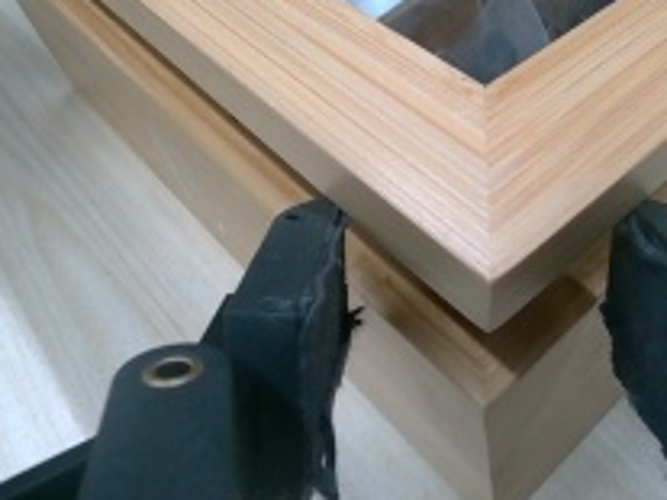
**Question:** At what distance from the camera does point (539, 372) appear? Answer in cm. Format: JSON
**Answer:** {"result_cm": 9.4}

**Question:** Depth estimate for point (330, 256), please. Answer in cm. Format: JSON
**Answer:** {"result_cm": 8.2}

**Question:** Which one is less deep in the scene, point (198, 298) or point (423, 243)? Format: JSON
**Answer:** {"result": "point (423, 243)"}

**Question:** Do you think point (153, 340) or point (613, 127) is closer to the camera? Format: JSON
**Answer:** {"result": "point (613, 127)"}

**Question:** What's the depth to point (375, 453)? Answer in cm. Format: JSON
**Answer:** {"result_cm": 17.8}

